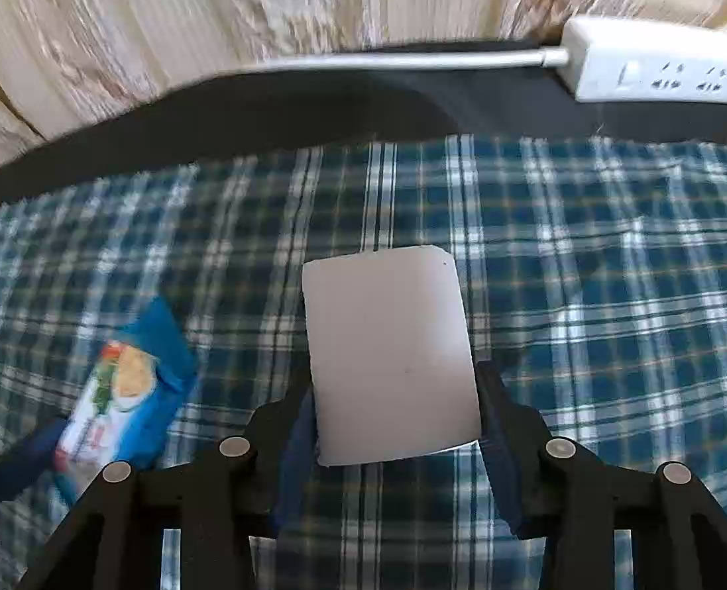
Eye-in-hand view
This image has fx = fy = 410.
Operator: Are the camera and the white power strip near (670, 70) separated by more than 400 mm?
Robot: no
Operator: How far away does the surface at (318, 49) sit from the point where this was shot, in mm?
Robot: 222 mm
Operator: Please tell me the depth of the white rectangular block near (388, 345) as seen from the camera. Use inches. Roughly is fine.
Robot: 4 in
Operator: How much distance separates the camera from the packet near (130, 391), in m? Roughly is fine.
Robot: 0.14 m
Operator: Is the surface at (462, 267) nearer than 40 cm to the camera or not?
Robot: yes
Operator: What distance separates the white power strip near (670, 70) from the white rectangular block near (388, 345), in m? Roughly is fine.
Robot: 0.23 m
